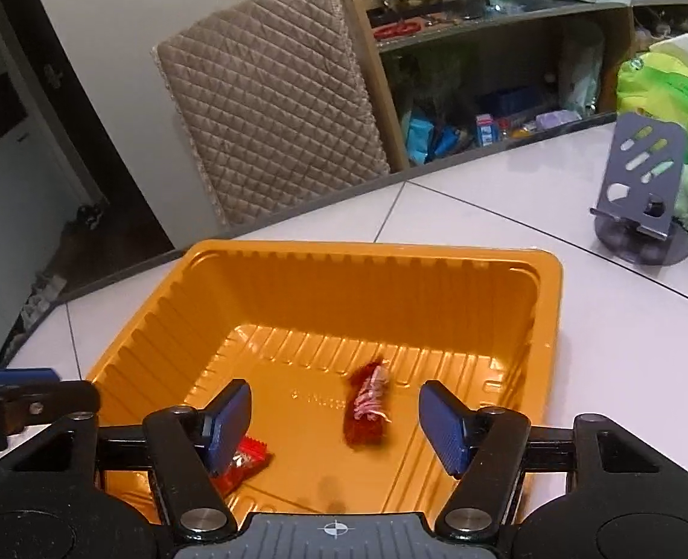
Operator: Who is nearer to the camera, pixel <181, 1> or pixel <493, 63>?
Robot: pixel <181, 1>
Operator: How far from the camera would you say pixel <370, 251> is? Measure in inches. Number only.
Robot: 10.9
Operator: What depth does the camera see pixel <540, 9> at? Measure in inches. Number only.
Robot: 28.0
Operator: How far from pixel <493, 63> is pixel <370, 251>? Measure in inches. Number only.
Robot: 43.3
